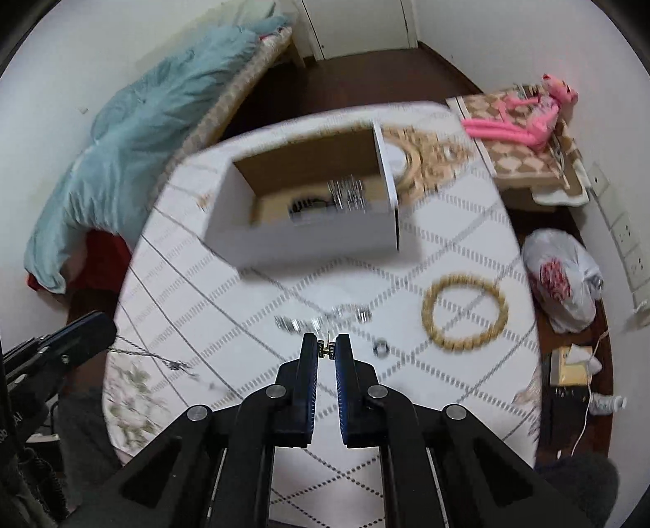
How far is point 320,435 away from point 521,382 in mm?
181

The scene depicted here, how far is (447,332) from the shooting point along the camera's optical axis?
0.194m

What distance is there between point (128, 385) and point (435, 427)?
15.49 inches

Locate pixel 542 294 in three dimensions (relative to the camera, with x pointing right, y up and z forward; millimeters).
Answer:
(546, -68, 465)

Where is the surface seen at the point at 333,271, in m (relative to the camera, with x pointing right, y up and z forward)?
(0.009, -0.007, 0.252)

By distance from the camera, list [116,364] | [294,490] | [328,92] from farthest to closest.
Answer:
[328,92], [116,364], [294,490]

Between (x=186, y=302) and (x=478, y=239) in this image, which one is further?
(x=186, y=302)

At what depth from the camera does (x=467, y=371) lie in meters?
0.174

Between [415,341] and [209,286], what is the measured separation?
0.778 feet

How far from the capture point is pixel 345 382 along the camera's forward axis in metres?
0.086

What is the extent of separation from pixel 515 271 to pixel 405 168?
0.177m

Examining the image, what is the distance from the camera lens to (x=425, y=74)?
1.263 meters

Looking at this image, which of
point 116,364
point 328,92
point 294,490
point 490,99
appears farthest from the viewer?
point 328,92

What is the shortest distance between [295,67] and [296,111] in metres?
1.038

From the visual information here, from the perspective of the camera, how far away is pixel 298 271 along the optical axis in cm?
26.3

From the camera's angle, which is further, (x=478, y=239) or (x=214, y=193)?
(x=214, y=193)

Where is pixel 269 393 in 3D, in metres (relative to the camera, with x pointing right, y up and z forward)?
(-0.019, -0.044, 0.077)

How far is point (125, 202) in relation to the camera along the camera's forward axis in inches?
14.79

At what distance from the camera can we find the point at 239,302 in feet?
0.870

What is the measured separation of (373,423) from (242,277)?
24.0cm

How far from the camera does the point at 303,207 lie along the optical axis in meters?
0.293

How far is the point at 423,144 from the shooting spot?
0.304 metres

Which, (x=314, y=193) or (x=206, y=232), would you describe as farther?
(x=314, y=193)
